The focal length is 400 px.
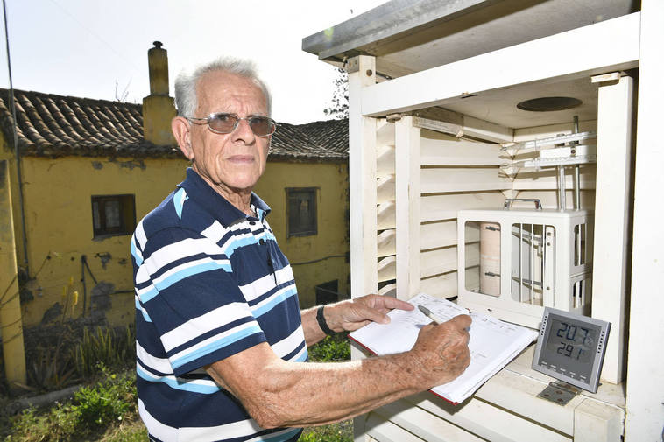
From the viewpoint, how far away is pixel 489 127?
2.68 metres

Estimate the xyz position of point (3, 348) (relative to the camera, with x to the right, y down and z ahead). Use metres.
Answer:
(-4.26, 1.66, 5.14)

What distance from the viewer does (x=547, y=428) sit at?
4.70 feet

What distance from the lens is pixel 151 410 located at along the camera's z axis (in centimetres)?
139

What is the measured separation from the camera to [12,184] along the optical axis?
618 cm

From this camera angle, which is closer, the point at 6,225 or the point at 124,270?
the point at 6,225

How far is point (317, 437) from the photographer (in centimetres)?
382

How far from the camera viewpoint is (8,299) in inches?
199

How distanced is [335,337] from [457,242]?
4.80m

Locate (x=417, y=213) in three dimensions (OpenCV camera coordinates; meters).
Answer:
(0.46, -0.04, 2.12)

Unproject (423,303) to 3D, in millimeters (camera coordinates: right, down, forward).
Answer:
(451, 405, 1957)

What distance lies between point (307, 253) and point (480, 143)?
7.43 meters

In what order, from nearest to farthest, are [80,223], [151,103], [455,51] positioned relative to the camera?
[455,51]
[80,223]
[151,103]

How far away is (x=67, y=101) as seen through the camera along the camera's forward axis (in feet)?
28.4

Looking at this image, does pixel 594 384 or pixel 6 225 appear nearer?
pixel 594 384

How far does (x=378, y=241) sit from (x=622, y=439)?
50.5 inches

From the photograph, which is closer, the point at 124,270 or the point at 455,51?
the point at 455,51

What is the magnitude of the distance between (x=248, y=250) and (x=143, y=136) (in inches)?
320

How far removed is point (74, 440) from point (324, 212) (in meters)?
6.92

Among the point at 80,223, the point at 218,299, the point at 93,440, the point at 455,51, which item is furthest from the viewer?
the point at 80,223

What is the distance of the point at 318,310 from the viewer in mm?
1975

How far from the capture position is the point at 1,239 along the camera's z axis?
497cm

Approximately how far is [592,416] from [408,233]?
1084 millimetres
